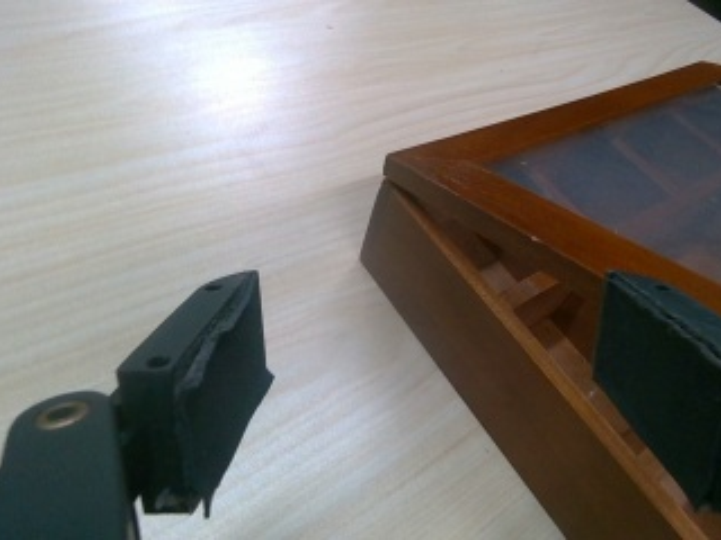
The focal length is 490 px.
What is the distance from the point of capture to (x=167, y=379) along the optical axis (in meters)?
0.066

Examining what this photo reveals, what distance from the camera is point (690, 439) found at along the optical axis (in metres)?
0.070

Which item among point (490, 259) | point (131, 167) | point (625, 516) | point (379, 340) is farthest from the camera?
point (131, 167)

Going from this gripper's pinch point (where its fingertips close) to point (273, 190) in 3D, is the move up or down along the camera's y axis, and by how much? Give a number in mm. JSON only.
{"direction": "up", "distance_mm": 46}

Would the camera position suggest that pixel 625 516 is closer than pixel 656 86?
Yes

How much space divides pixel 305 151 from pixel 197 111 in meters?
0.063

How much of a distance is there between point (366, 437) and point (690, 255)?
0.142m

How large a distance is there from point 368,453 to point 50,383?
112mm

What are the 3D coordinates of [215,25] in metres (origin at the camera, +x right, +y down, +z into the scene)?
(-0.094, -0.159, 0.319)

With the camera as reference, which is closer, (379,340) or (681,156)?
(379,340)

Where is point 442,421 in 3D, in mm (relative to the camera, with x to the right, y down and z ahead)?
(32, 59, 188)

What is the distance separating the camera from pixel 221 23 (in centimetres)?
32.2

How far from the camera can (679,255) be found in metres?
0.181

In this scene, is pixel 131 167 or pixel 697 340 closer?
pixel 697 340

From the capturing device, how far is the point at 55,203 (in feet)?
0.704

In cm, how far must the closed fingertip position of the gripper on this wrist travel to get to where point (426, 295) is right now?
8.3

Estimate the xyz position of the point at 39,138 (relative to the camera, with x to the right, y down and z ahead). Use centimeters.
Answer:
(-15.1, -6.2, 23.4)

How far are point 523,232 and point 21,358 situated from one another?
0.179 metres

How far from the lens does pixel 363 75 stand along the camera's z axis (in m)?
0.318

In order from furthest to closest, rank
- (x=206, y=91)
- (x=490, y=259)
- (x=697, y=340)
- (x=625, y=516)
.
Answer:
(x=206, y=91) > (x=490, y=259) > (x=625, y=516) > (x=697, y=340)

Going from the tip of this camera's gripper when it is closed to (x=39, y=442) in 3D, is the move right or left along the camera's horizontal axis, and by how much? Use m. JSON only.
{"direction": "left", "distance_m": 0.054}

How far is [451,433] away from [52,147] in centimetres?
22.1

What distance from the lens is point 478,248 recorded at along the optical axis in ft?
0.591

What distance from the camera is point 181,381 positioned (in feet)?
0.223

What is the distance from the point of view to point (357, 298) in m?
0.215

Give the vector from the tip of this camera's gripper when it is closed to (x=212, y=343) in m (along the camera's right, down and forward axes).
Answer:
(-0.038, 0.005, -0.036)

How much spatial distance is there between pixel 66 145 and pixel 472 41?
0.293m
